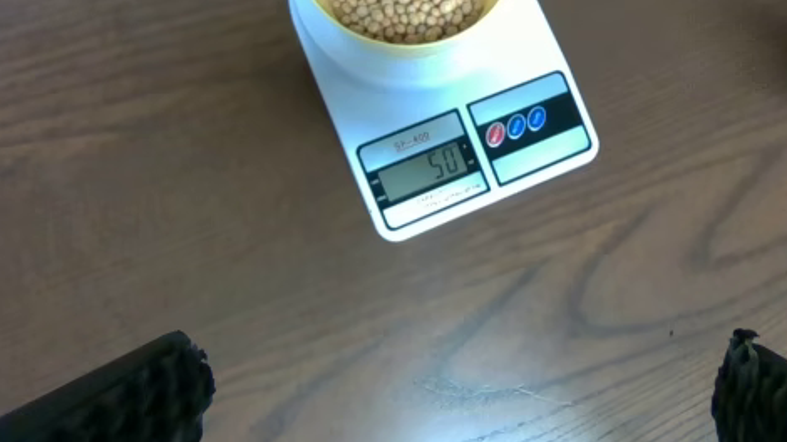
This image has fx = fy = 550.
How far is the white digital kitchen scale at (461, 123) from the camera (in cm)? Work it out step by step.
Physical size ≈ 14.8 cm
Opposite edges: (330, 111), (546, 25)
Size in the image = √((546 - 330)² + (111 - 25)²) = 232 px
Distance from the camera = focal length · physical size / size in the image = 550 · 14.8 / 232 = 35.1 cm
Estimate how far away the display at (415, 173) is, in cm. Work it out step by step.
Physical size ≈ 5.0 cm
Opposite edges: (384, 187), (460, 156)
Size in the image = √((460 - 384)² + (187 - 156)²) = 82 px
Distance from the camera = focal length · physical size / size in the image = 550 · 5.0 / 82 = 33.5 cm
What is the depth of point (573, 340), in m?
0.340
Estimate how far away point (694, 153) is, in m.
0.372
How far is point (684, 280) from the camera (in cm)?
35.5
